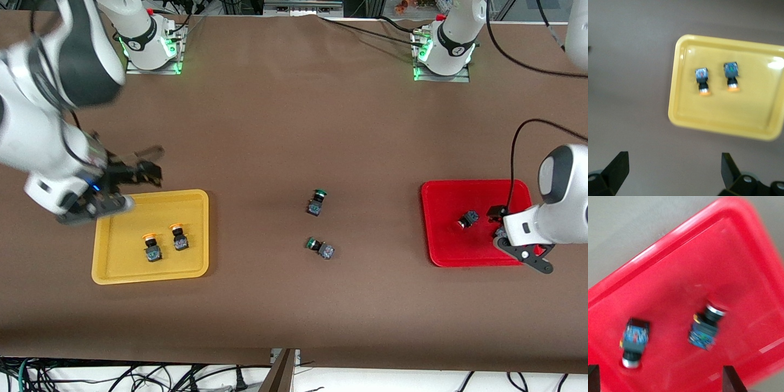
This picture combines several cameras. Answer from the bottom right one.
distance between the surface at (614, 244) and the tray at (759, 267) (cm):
21.2
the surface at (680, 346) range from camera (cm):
34.5
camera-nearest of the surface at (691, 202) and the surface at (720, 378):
surface at (691, 202)
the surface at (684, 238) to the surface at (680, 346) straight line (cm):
17.5
